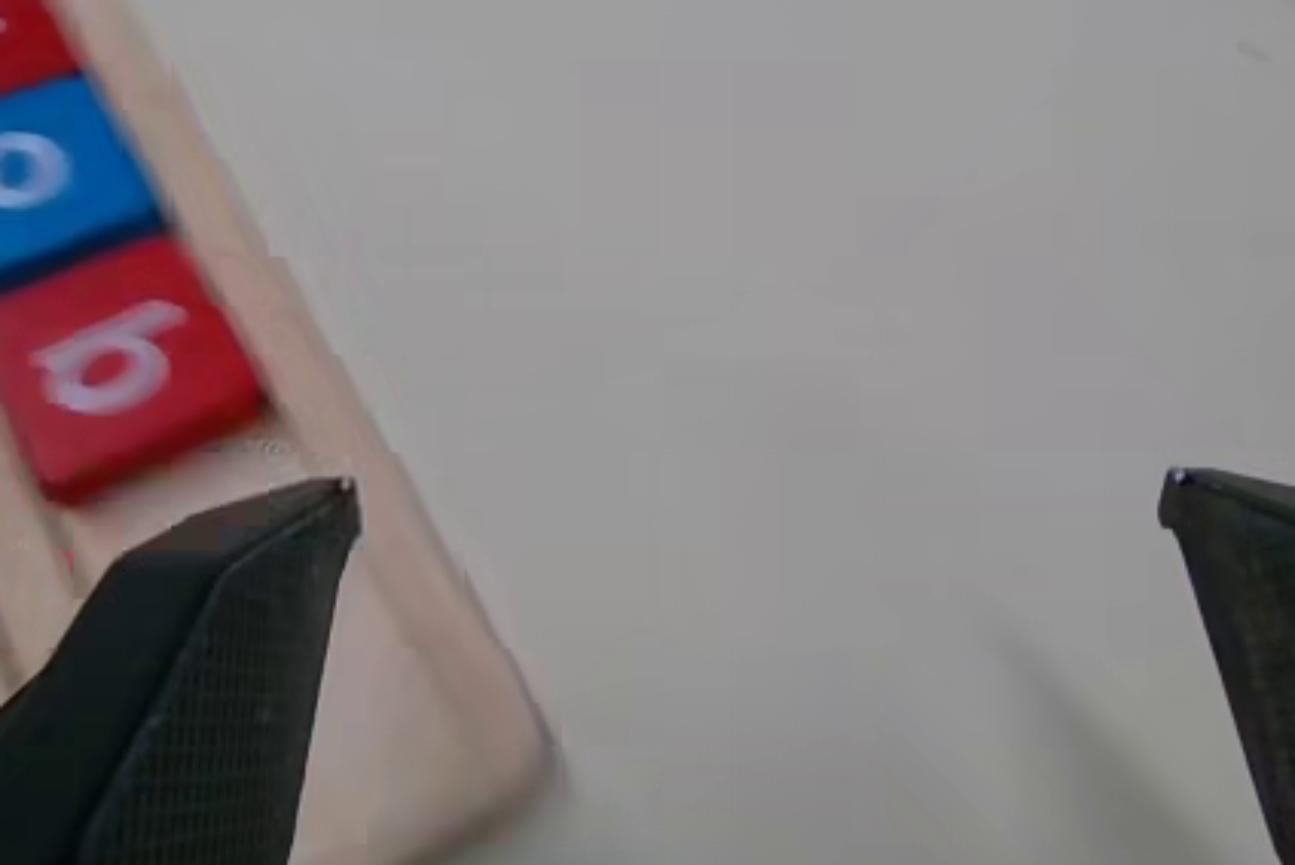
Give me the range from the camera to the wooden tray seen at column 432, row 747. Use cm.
In camera coordinates, the wooden tray seen at column 432, row 747 has a depth of 16.0 centimeters.
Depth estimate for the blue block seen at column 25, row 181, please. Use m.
The blue block seen at column 25, row 181 is at a depth of 0.182 meters.
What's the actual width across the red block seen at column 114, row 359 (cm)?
The red block seen at column 114, row 359 has a width of 3.2 centimeters.
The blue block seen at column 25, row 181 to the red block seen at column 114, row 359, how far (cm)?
The estimated distance from the red block seen at column 114, row 359 to the blue block seen at column 25, row 181 is 3.5 centimeters.
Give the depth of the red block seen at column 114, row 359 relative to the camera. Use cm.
The distance from the camera to the red block seen at column 114, row 359 is 17.2 centimeters.
